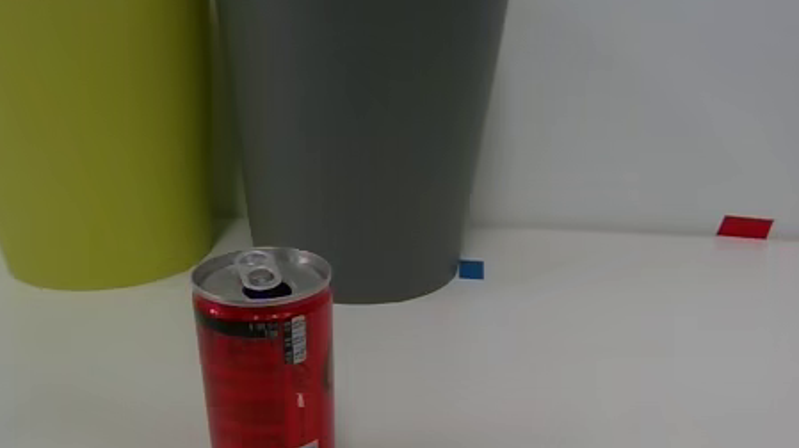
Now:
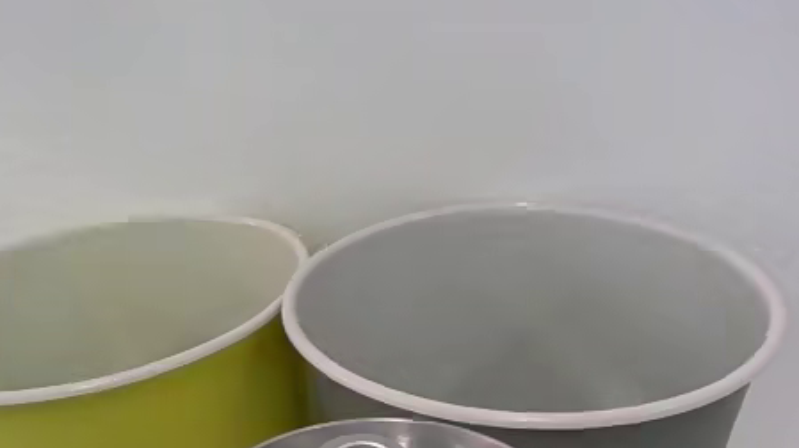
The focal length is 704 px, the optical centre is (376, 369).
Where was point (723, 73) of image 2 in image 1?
out of view
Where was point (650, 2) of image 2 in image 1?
out of view
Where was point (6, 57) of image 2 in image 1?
out of view
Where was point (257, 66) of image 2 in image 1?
out of view
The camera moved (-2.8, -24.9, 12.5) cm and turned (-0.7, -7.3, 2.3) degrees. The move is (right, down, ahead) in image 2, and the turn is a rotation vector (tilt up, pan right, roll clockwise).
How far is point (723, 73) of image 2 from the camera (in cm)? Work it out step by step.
Same point in image 1: out of view, so can't triangulate
Depth ≈ 33.7 cm
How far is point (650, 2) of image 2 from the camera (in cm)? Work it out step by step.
Same point in image 1: out of view, so can't triangulate
Depth ≈ 32.7 cm
